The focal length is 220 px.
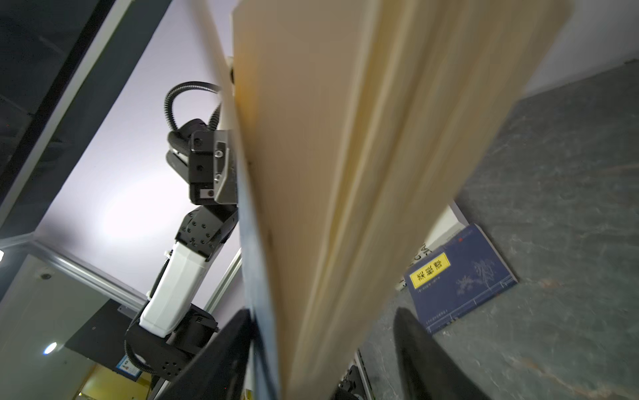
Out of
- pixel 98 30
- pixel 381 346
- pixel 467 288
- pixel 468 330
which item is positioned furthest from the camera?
pixel 98 30

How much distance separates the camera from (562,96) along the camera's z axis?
43.9cm

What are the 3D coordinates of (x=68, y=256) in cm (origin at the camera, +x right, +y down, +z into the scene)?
(-72.7, 17.2, 64.0)

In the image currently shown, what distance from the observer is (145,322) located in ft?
1.162

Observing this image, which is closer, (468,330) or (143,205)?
(468,330)

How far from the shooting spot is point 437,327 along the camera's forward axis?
0.406 meters

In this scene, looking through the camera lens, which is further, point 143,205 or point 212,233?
point 143,205

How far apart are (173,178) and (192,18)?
0.444 m

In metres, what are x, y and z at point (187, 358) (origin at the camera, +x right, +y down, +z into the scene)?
(-0.226, 0.258, 0.372)

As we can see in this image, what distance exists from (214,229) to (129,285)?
1.974 ft

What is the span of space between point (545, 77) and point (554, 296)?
17.82 inches

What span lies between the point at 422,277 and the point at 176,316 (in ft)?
1.528

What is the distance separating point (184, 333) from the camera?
377 mm

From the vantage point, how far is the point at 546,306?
290 millimetres

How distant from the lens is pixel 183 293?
340 mm

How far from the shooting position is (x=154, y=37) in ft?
2.148

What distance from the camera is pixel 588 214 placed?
302mm

